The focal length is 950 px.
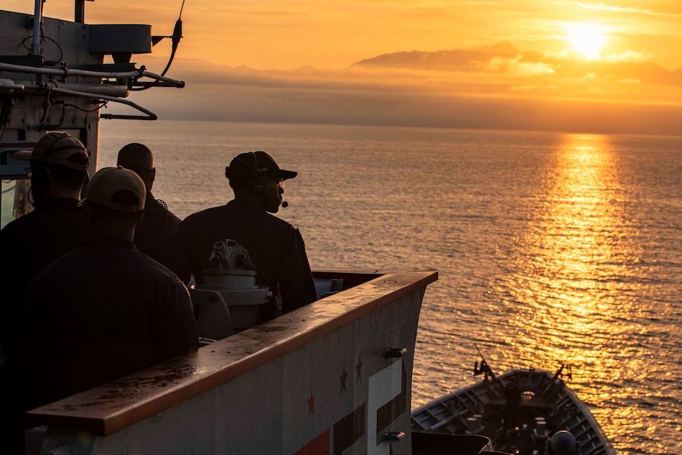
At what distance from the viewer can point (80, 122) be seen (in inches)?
296

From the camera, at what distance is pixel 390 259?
2796 inches

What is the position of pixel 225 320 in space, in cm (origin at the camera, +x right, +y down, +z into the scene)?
(-57, 46, 472)

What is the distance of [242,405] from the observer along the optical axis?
3956mm

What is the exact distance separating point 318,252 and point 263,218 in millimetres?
66556

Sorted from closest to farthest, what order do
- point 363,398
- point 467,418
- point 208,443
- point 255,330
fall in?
1. point 208,443
2. point 255,330
3. point 363,398
4. point 467,418

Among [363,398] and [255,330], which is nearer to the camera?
[255,330]

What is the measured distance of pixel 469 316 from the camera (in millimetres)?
54445

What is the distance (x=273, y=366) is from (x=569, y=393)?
32.1 m

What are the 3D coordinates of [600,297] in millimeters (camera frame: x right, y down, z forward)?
(17260, 4631, 63465)

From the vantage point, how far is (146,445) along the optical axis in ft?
10.6

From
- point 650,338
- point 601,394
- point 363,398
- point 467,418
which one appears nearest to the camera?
point 363,398

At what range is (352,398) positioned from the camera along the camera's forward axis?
5.42 meters

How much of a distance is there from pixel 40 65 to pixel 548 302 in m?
56.9

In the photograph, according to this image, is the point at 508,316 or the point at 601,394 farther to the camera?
the point at 508,316

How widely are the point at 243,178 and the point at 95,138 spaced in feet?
8.32

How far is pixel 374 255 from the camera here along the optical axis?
238 feet

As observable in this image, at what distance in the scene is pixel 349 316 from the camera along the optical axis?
516cm

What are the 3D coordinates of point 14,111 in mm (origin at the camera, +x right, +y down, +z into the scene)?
(-2285, -809, 6675)

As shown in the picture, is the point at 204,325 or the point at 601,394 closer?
the point at 204,325

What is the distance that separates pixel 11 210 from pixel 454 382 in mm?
36103

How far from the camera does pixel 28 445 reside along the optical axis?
293 cm

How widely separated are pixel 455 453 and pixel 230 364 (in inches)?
184
